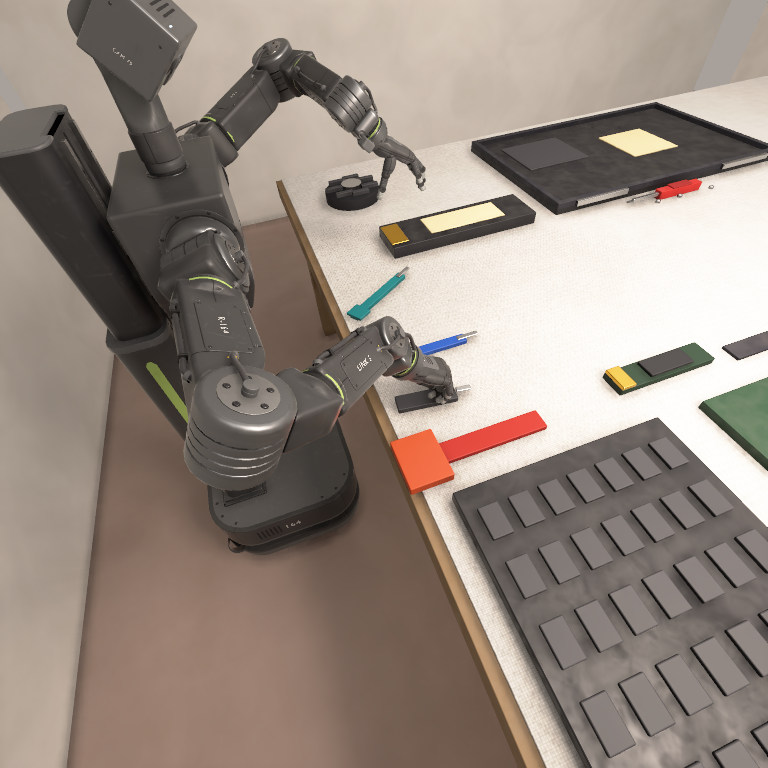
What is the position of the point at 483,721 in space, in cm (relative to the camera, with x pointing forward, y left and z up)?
(105.7, -25.4, -86.2)

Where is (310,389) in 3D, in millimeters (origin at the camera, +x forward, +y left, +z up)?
(443, 79, -6)

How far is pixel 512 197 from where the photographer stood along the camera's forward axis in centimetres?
126.2

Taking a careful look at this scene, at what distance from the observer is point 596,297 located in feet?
3.242

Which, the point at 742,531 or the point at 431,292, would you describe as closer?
the point at 742,531

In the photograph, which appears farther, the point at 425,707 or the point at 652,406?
the point at 425,707

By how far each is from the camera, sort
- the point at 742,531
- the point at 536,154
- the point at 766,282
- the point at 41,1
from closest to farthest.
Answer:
the point at 742,531
the point at 766,282
the point at 536,154
the point at 41,1

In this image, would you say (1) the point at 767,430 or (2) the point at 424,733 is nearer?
(1) the point at 767,430

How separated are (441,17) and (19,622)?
3232 mm

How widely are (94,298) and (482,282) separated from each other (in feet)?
2.713

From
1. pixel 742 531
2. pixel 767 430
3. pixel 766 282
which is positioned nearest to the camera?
pixel 742 531

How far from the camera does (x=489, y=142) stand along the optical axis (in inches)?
61.73

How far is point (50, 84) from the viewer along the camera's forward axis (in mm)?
2012

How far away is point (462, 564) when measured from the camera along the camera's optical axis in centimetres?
61.6

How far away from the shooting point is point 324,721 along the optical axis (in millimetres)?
1077

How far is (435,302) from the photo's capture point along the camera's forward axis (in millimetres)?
1015

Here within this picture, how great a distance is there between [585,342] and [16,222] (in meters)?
2.021

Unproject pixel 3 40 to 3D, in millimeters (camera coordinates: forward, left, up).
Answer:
(1862, 1713, 1546)

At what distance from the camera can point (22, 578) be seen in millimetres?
1095

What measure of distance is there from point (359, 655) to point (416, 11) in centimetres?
305.3

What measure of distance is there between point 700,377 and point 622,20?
3.139m

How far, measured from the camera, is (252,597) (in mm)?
1283

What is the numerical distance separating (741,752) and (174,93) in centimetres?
300.4
